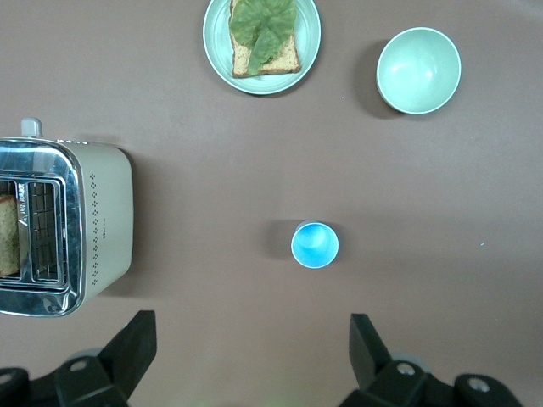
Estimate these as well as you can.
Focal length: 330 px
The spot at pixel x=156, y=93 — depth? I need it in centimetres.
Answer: Looks like 59.1 cm.
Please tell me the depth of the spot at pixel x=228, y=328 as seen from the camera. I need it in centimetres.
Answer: About 65.2 cm from the camera.
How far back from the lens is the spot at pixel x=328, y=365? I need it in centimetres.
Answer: About 65.9 cm from the camera.
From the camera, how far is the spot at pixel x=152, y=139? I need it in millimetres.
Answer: About 603 mm.
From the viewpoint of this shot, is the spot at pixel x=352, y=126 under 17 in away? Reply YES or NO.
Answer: NO
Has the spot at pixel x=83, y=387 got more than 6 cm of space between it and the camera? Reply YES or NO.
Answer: YES
